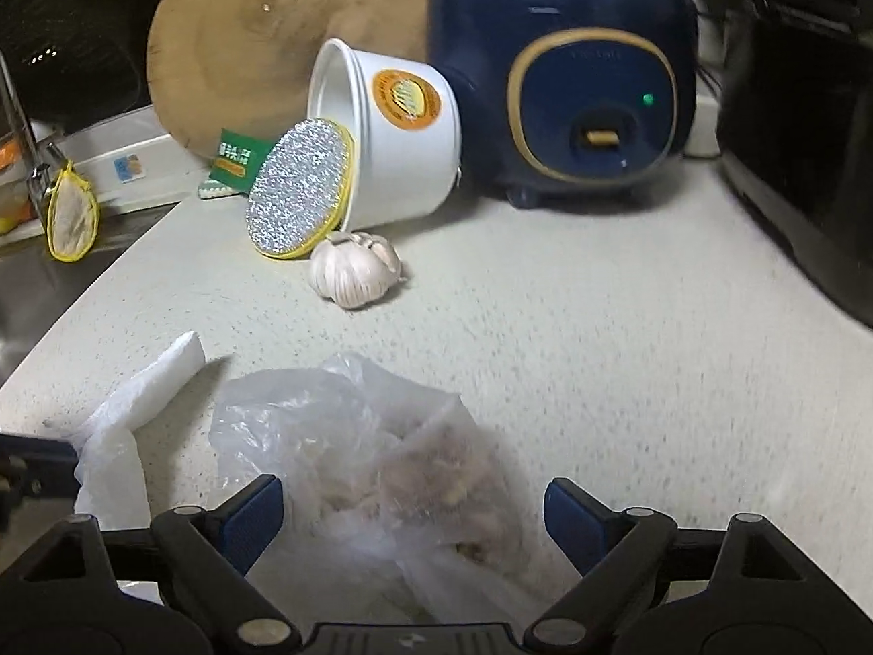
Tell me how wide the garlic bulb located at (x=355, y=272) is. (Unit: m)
about 0.054 metres
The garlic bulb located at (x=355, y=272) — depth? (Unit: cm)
about 27.1 centimetres
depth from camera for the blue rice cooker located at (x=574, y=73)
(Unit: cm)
about 25.6 centimetres
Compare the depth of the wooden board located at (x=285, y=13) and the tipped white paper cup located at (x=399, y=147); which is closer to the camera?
the tipped white paper cup
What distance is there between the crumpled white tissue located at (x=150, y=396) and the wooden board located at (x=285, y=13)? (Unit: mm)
about 425 millimetres
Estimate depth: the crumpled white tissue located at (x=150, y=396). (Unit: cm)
about 22.4 centimetres
